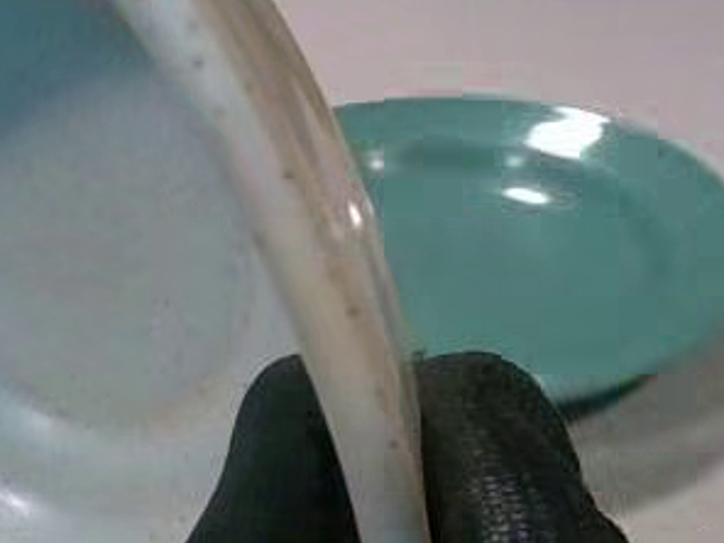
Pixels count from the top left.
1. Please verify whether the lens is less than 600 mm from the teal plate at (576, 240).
Yes
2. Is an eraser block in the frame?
No
